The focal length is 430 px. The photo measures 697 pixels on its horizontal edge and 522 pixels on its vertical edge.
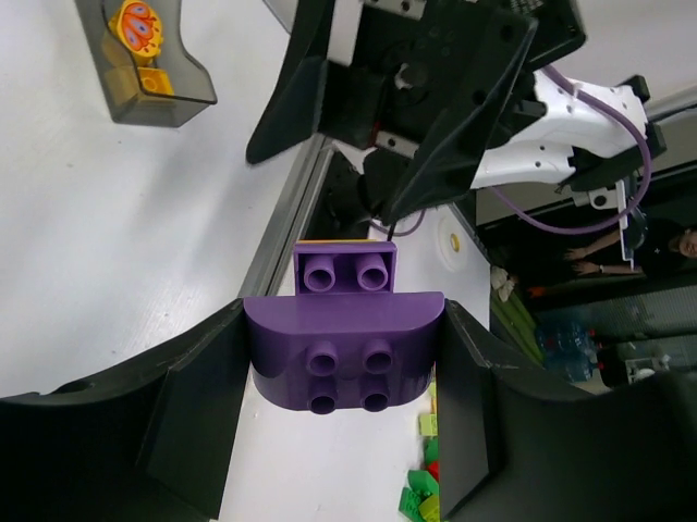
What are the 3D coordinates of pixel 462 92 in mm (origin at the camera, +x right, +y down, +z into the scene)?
(59, -89, 221)

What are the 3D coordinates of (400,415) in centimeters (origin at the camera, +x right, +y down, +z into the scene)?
(7.8, 22.7, 64.2)

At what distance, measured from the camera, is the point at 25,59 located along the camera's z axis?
35.0 cm

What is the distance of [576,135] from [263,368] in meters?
0.44

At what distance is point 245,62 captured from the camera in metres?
0.57

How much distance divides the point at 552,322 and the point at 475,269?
3.64 meters

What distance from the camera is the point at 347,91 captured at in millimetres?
277

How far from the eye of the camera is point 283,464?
450 mm

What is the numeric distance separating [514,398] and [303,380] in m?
0.07

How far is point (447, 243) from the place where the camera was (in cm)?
93.8

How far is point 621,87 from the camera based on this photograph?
0.46 meters

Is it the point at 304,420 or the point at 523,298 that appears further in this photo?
the point at 523,298

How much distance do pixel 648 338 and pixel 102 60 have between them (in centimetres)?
468.8

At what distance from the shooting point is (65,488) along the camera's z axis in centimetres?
6.2

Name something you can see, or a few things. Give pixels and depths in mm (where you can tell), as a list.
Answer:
- orange-yellow lego (153, 82)
- purple lego (343, 347): 121 mm

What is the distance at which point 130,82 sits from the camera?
1.197ft

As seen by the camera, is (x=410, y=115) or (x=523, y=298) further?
(x=523, y=298)

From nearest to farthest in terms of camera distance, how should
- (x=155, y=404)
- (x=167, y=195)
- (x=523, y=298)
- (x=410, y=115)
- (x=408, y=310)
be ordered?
(x=155, y=404) → (x=408, y=310) → (x=410, y=115) → (x=167, y=195) → (x=523, y=298)
